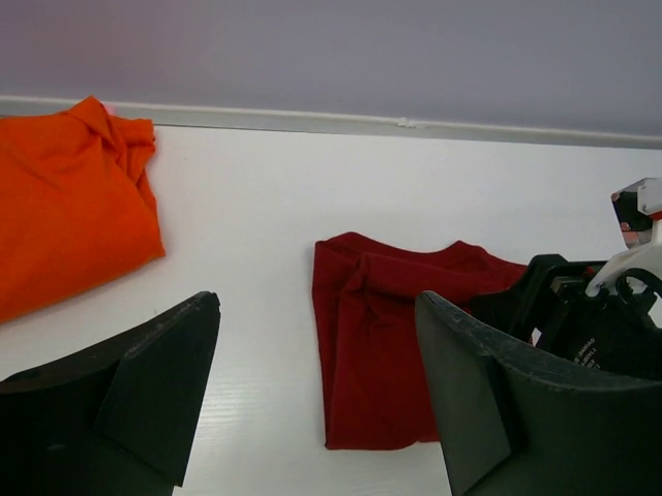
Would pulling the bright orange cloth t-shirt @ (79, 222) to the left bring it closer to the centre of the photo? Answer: no
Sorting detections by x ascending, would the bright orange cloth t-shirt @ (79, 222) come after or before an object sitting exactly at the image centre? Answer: before
